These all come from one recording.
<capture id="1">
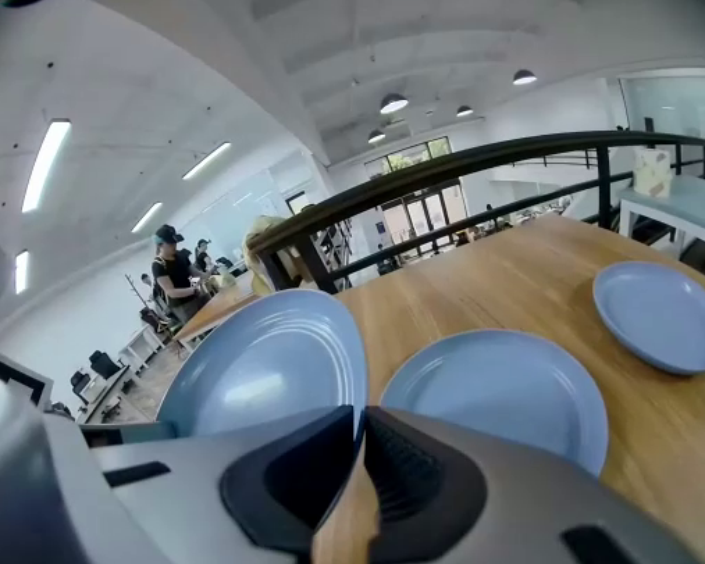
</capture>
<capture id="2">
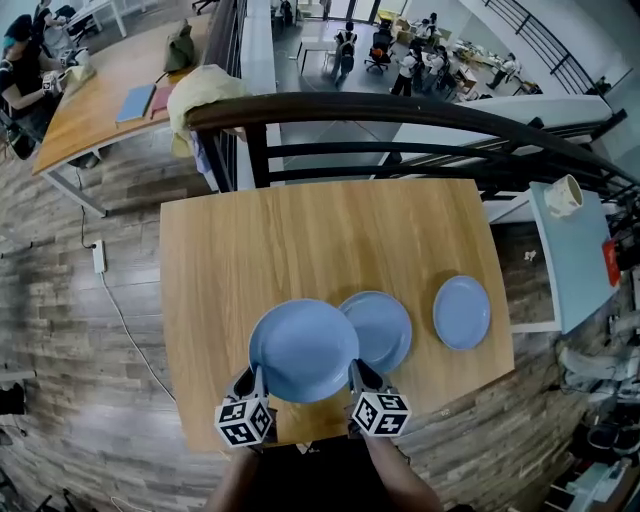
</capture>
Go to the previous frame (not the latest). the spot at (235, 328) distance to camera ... 0.7 ft.
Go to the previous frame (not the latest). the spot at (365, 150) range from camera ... 19.1 ft.
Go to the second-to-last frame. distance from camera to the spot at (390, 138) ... 18.5 ft.
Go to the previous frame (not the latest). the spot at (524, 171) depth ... 14.9 ft.
